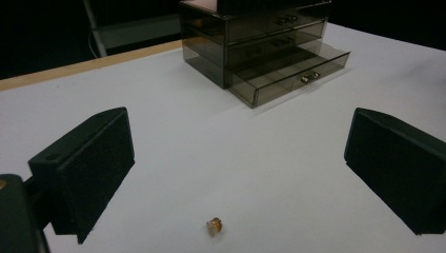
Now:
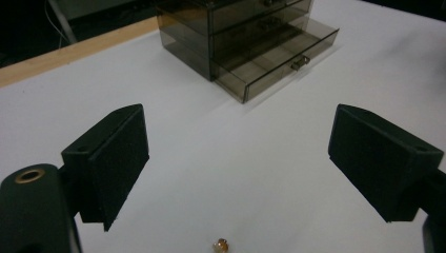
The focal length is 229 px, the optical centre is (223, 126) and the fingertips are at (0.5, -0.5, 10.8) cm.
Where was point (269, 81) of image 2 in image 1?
[280, 92]
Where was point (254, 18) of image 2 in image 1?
[267, 34]
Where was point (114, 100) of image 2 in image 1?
[126, 100]
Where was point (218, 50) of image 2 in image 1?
[233, 62]
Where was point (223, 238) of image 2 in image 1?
[217, 218]
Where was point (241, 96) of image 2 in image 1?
[251, 101]
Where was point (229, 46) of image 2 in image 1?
[244, 60]
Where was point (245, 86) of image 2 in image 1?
[254, 90]
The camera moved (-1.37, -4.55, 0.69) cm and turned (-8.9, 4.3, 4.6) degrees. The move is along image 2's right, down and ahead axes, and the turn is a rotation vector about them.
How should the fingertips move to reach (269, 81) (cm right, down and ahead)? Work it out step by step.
In image 1: (280, 92)
Lens distortion: small
Corrected for the turn = (280, 92) rotated by (8.9, -4.3, -4.6) degrees = (259, 51)
Parallax in y = 51 - 81 = -30 px
Pixels from centre = 51 - 126 = -75 px
Depth = (focal length × move down - pixels from centre × move ahead) / parallax = (229 × (-4.55) - (-75) × 0.69) / (-30) = (-1041.95 - (-51.75)) / (-30) = -990.2 / (-30) = 33.0 cm
Right of the camera = (x - centre x) × depth / focal length = (269 - 223) × 33.0 / 229 = 6.6 cm
Down from the camera = (y - centre y) × depth / focal length = (81 - 126) × 33.0 / 229 = -6.5 cm
Offset = (right, down, depth) - fingertips = (6.6, -6.5, 33.0) - (0.5, -0.5, 10.8) = (6.1, -6.0, 22.2) cm
Between the fingers? no
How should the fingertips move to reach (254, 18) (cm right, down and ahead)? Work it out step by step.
In image 1: (267, 34)
Lens distortion: small
Corrected for the turn = (267, 34) rotated by (8.9, -4.3, -4.6) degrees = (243, -12)
Parallax in y = -12 - 18 = -30 px
Pixels from centre = -12 - 126 = -138 px
Depth = (focal length × move down - pixels from centre × move ahead) / parallax = (229 × (-4.55) - (-138) × 0.69) / (-30) = (-1041.95 - (-95.22)) / (-30) = -946.73 / (-30) = 31.6 cm
Right of the camera = (x - centre x) × depth / focal length = (254 - 223) × 31.6 / 229 = 4.3 cm
Down from the camera = (y - centre y) × depth / focal length = (18 - 126) × 31.6 / 229 = -14.9 cm
Offset = (right, down, depth) - fingertips = (4.3, -14.9, 31.6) - (0.5, -0.5, 10.8) = (3.8, -14.4, 20.8) cm
Between the fingers? no
